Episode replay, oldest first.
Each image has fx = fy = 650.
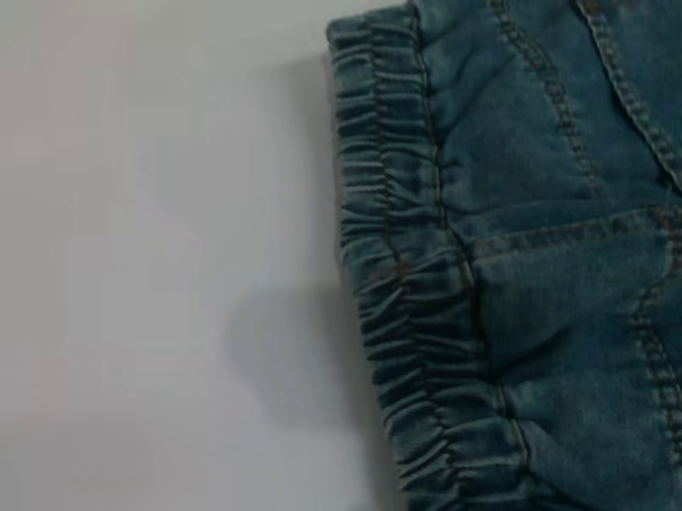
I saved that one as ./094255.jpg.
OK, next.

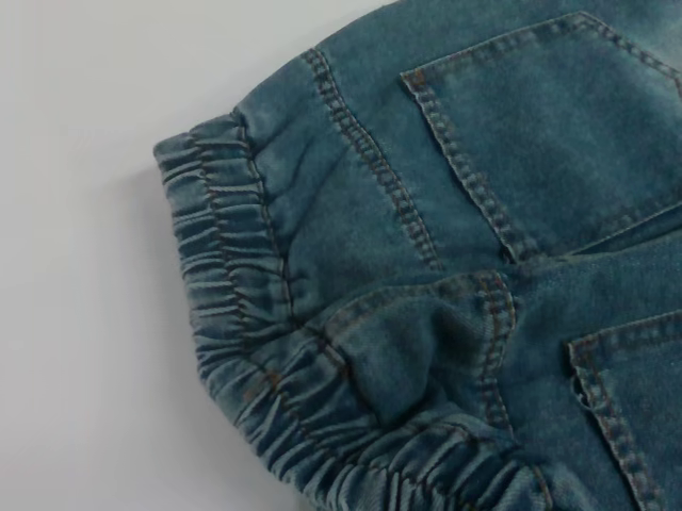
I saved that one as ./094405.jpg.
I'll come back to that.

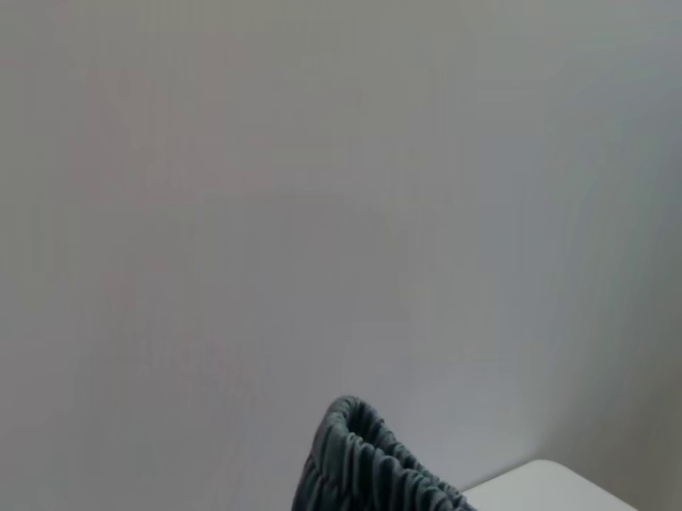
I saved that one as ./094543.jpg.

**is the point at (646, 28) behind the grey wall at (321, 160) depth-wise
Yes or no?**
yes

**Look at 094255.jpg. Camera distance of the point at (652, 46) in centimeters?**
30.4

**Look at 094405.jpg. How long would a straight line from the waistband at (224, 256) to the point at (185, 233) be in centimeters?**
2.0

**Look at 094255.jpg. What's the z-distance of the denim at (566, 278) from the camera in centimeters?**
23.6

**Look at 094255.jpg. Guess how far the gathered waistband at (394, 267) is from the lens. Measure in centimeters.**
24.7

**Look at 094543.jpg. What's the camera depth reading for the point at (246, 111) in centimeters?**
39.3

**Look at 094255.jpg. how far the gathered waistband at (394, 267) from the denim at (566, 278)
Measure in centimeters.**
6.2

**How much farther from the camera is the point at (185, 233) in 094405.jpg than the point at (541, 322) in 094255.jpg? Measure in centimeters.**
4.8

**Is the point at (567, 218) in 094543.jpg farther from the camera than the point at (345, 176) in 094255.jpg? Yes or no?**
yes

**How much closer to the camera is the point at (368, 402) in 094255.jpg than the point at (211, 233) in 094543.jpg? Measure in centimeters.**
17.2

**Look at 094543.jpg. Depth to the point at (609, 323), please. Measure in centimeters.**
76.9

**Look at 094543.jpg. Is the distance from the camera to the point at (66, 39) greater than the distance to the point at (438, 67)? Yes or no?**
no

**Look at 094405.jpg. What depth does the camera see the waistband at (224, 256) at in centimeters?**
27.7

